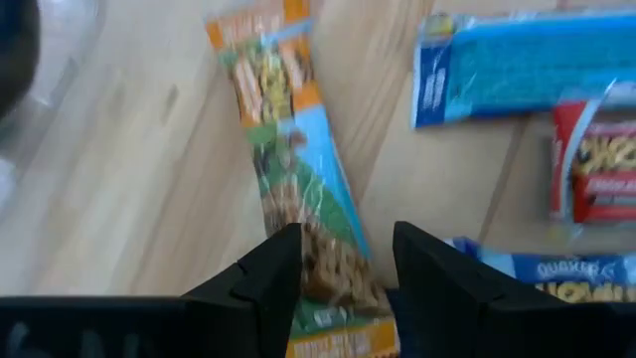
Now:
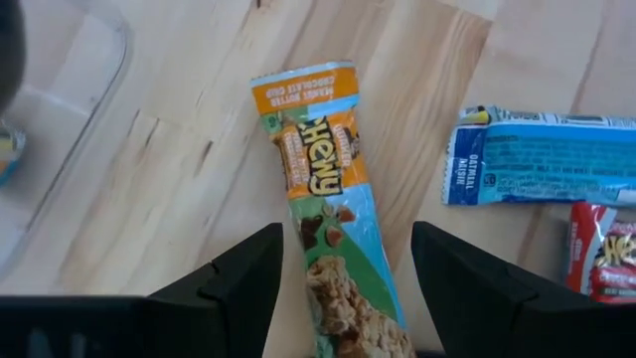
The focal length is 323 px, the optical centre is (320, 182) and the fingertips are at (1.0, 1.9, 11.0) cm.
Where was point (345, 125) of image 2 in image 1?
[294, 48]
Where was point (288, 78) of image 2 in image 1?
[239, 9]
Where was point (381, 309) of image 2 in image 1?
[337, 232]
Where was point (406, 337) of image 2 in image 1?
[368, 265]
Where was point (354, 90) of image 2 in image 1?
[305, 13]
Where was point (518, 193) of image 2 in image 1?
[488, 101]
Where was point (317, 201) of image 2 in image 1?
[270, 126]
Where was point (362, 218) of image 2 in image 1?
[316, 139]
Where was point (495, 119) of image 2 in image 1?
[460, 26]
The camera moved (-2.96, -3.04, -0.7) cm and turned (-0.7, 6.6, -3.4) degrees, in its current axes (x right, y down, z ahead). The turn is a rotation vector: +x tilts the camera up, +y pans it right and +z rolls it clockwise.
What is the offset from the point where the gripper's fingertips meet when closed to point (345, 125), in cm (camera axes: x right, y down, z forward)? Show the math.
In image 1: (294, 48)
Lens distortion: small
With the camera's turn undone = (294, 48) rotated by (0.7, -6.6, 3.4) degrees = (264, 39)
Parallax in y = 39 - 125 = -86 px
Pixels from centre = 39 - 182 = -143 px
Depth = (focal length × move down - pixels from centre × move ahead) / parallax = (323 × (-3.04) - (-143) × (-0.7)) / (-86) = (-981.92 - 100.1) / (-86) = -1082.02 / (-86) = 12.6 cm
Right of the camera = (x - centre x) × depth / focal length = (345 - 320) × 12.6 / 323 = 1.0 cm
Down from the camera = (y - centre y) × depth / focal length = (125 - 182) × 12.6 / 323 = -2.2 cm
Offset = (right, down, depth) - fingertips = (1.0, -2.2, 12.6) - (1.0, 1.9, 11.0) = (0.0, -4.1, 1.6) cm
Between the fingers? no
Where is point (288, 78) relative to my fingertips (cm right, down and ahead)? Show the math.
In image 1: (239, 9)
Lens distortion: small
With the camera's turn undone = (239, 9) rotated by (0.7, -6.6, 3.4) degrees = (209, -8)
Parallax in y = -8 - 78 = -86 px
Pixels from centre = -8 - 182 = -190 px
Depth = (focal length × move down - pixels from centre × move ahead) / parallax = (323 × (-3.04) - (-190) × (-0.7)) / (-86) = (-981.92 - 133) / (-86) = -1114.92 / (-86) = 13.0 cm
Right of the camera = (x - centre x) × depth / focal length = (288 - 320) × 13.0 / 323 = -1.3 cm
Down from the camera = (y - centre y) × depth / focal length = (78 - 182) × 13.0 / 323 = -4.2 cm
Offset = (right, down, depth) - fingertips = (-1.3, -4.2, 13.0) - (1.0, 1.9, 11.0) = (-2.3, -6.1, 2.0) cm
Between the fingers? no
